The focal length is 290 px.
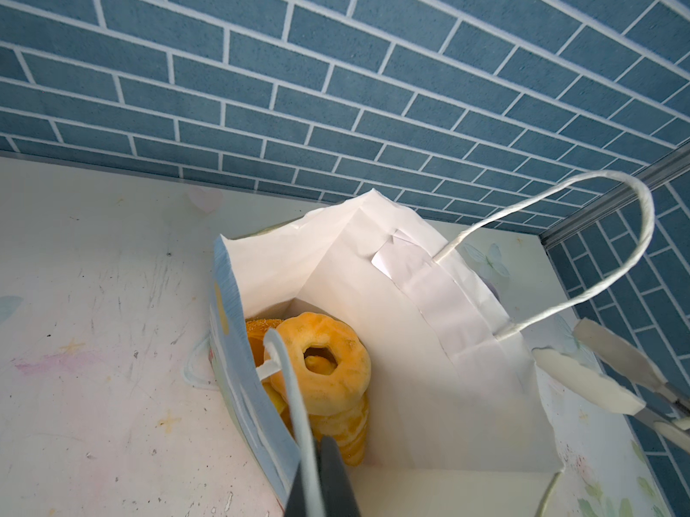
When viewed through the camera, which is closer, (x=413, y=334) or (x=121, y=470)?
(x=413, y=334)

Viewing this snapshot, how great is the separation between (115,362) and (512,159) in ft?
2.249

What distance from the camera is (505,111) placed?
1.576 feet

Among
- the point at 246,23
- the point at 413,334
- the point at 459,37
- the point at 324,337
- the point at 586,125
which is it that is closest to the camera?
the point at 413,334

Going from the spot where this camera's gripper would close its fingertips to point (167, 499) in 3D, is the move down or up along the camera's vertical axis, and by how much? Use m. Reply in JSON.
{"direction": "down", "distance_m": 0.176}

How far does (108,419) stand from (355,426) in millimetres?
269

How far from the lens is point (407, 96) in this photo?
428 mm

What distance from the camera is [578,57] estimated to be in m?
0.434

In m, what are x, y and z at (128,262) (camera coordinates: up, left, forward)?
(-0.005, 0.293, 0.367)

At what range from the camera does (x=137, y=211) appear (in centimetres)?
40.6

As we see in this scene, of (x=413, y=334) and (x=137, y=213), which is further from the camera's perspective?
(x=137, y=213)

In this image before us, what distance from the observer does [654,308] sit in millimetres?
657

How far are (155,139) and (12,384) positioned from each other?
0.325 m

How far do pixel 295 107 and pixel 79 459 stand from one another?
457 millimetres

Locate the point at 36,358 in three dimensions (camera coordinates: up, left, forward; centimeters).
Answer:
(-10.1, 33.9, 28.0)

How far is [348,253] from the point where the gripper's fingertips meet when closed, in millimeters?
147

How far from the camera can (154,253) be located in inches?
15.19

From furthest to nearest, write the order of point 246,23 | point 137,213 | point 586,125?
point 586,125 → point 137,213 → point 246,23

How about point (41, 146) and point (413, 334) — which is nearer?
point (413, 334)

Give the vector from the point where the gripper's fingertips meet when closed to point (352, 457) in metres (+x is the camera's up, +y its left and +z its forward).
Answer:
(-0.127, -0.017, 0.188)

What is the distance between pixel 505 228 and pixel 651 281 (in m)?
0.283

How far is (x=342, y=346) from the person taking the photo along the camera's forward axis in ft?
0.858

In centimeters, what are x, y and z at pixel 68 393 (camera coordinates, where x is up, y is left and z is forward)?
(-13.5, 30.0, 27.7)

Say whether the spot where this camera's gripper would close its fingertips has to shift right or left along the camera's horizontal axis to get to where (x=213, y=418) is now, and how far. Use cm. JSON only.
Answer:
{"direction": "left", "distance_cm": 14.7}

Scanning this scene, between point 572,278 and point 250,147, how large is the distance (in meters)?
0.824

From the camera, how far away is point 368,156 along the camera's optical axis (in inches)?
19.76

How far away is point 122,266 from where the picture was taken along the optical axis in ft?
1.184
